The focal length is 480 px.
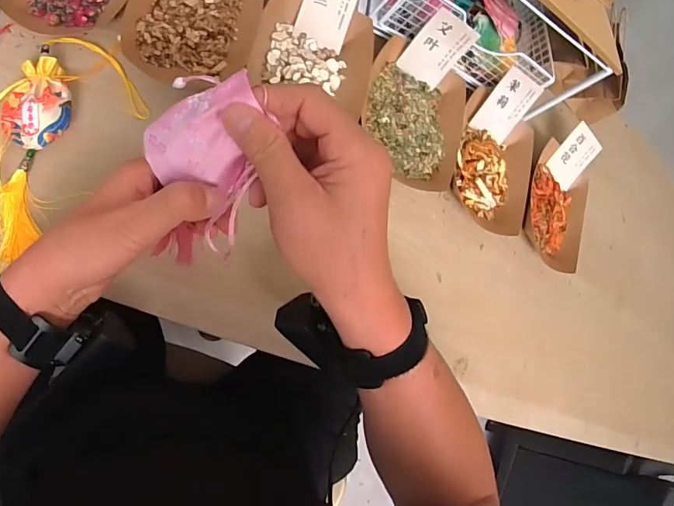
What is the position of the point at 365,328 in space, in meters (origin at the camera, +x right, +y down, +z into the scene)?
(0.018, 0.044, 0.283)

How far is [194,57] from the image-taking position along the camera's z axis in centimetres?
40.4

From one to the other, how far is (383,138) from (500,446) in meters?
1.146

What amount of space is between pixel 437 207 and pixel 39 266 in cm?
41.0

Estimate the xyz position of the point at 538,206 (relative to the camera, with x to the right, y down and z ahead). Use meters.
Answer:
(0.273, -0.061, 0.595)

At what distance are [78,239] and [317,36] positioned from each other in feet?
1.132

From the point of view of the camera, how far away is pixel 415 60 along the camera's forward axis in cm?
51.0

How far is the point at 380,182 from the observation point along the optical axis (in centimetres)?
25.8

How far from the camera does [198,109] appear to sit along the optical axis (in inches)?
10.18

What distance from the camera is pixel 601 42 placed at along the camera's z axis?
0.428 metres

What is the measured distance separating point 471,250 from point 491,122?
16.2 cm

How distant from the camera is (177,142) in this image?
0.265 meters

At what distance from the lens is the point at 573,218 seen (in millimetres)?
626

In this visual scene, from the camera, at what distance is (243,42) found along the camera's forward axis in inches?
16.52

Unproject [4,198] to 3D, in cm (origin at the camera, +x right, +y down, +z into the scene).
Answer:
(-26.7, -4.8, 31.8)

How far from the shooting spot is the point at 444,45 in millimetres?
489
